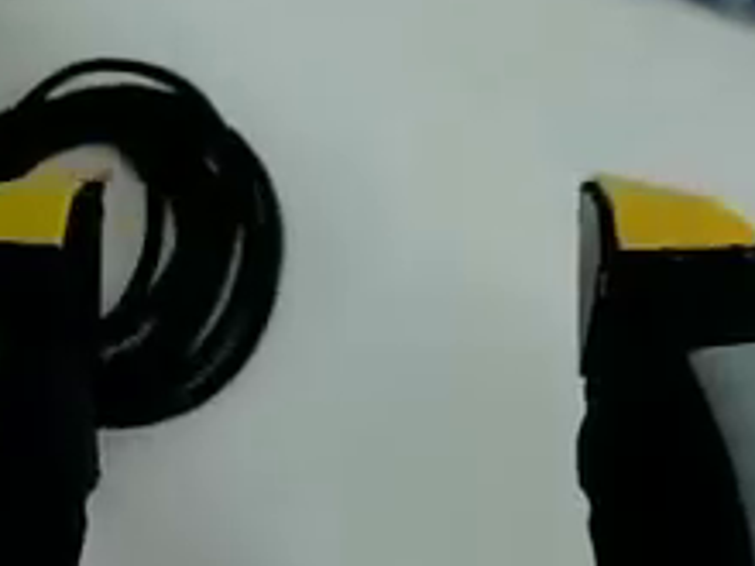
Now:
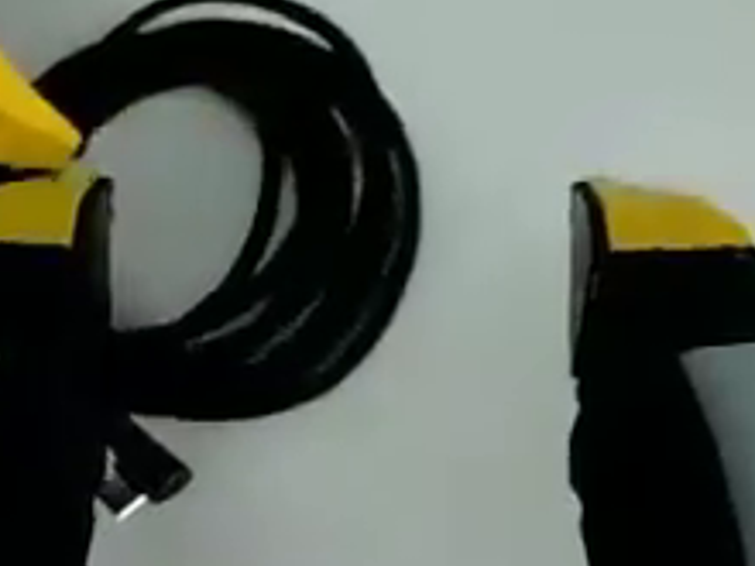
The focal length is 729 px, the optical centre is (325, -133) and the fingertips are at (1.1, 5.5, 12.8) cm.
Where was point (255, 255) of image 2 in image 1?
[145, 280]
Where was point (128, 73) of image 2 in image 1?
[42, 138]
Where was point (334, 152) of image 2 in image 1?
[206, 193]
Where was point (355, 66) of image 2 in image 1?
[223, 119]
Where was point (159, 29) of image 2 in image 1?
[63, 94]
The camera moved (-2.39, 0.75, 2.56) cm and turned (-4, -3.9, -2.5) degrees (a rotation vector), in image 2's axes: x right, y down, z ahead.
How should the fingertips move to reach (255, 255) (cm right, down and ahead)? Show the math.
Match in image 1: (145, 280)
Lens distortion: too large to triangulate
Depth ~ 13.6 cm
Right of the camera ~ -1.5 cm
Down from the camera ~ 8.1 cm
Offset = (right, down, depth) - fingertips = (-1.5, 8.1, 13.6) - (1.1, 5.5, 12.8) = (-2.6, 2.6, 0.8) cm
Would the fingertips close on that exact spot? no
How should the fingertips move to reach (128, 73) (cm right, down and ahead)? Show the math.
Match in image 1: (42, 138)
Lens distortion: too large to triangulate
Depth ~ 18.2 cm
Right of the camera ~ -5.2 cm
Down from the camera ~ 5.5 cm
Offset = (right, down, depth) - fingertips = (-5.2, 5.5, 18.2) - (1.1, 5.5, 12.8) = (-6.3, 0.0, 5.4) cm
Would the fingertips close on that exact spot? no
